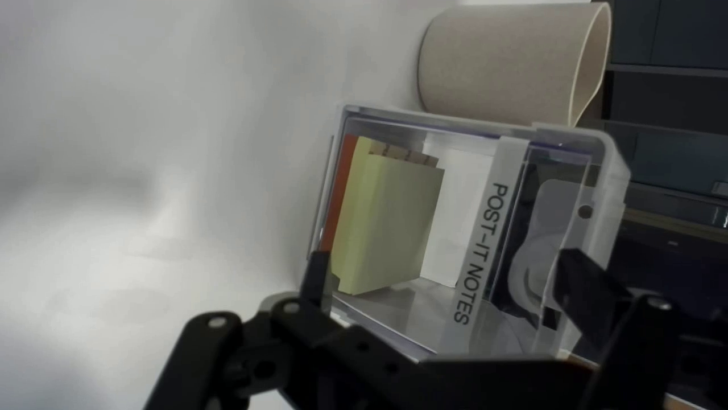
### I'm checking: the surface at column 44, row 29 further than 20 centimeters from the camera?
no

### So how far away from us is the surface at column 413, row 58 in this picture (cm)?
27.9 centimeters

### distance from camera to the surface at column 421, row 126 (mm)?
198 millimeters

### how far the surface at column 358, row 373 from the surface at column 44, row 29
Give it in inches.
5.2 inches

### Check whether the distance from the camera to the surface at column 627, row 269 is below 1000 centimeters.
yes

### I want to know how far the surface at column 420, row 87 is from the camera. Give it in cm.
28.8 centimeters

